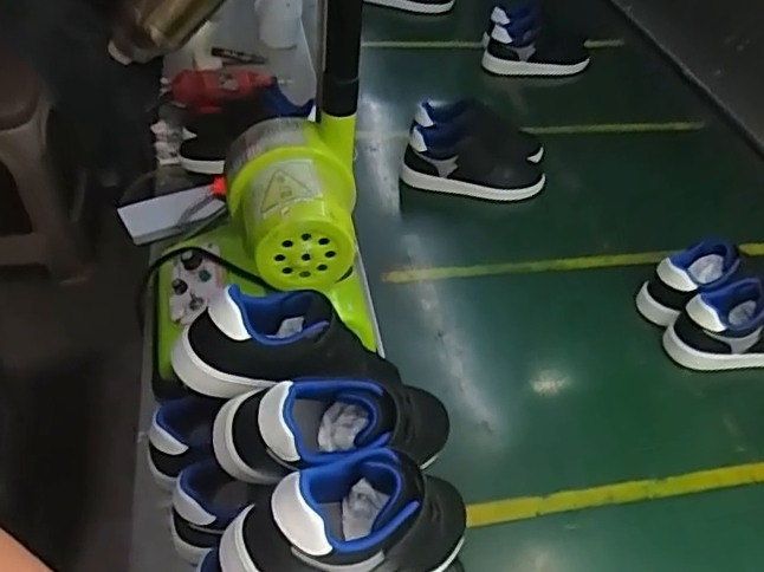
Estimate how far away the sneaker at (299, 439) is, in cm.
56.2
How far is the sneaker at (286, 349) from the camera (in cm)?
61.2
